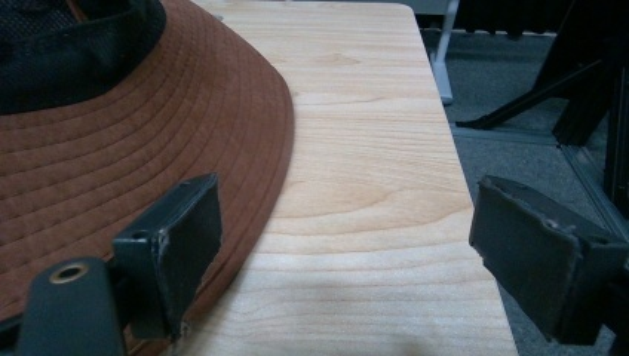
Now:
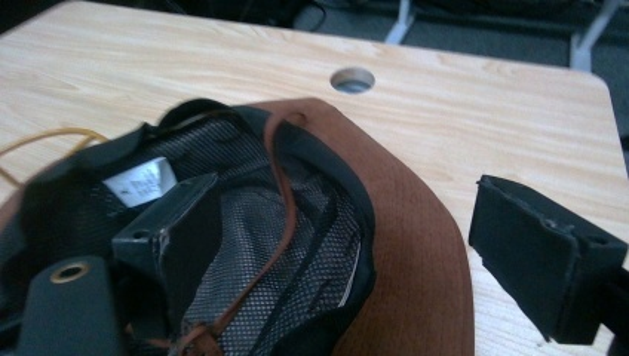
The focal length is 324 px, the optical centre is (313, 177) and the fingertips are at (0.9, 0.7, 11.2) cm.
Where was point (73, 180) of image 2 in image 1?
out of view
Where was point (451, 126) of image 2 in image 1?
[287, 35]
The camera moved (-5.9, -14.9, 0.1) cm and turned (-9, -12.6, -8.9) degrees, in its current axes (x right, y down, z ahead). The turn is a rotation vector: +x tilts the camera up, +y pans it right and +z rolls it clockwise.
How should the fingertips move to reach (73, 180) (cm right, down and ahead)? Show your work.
In image 1: out of view, so can't triangulate
Depth ≈ 20.3 cm
Right of the camera ≈ -15.3 cm
Down from the camera ≈ 0.2 cm
From the fingertips = (right, down, depth) - fingertips = (-15.3, 0.2, 20.3) - (0.9, 0.7, 11.2) = (-16.2, -0.5, 9.1) cm
Would the fingertips close on that exact spot? no
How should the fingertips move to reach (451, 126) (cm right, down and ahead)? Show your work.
In image 1: (287, 35)
Lens distortion: small
With the camera's turn undone = (287, 35) rotated by (9, 12.6, 8.9) degrees = (388, -30)
Parallax in y = -30 - 126 = -156 px
Pixels from centre = -30 - 177 = -207 px
Depth = (focal length * move down - pixels from centre * move ahead) / parallax = (324 * (-14.9) - (-207) * 0.1) / (-156) = (-4827.6 - (-20.7)) / (-156) = -4806.9 / (-156) = 30.8 cm
Right of the camera = (x - centre x) * depth / focal length = (451 - 313) * 30.8 / 324 = 13.1 cm
Down from the camera = (y - centre y) * depth / focal length = (126 - 177) * 30.8 / 324 = -4.8 cm
From the fingertips = (right, down, depth) - fingertips = (13.1, -4.8, 30.8) - (0.9, 0.7, 11.2) = (12.2, -5.5, 19.6) cm
Would the fingertips close on that exact spot? no
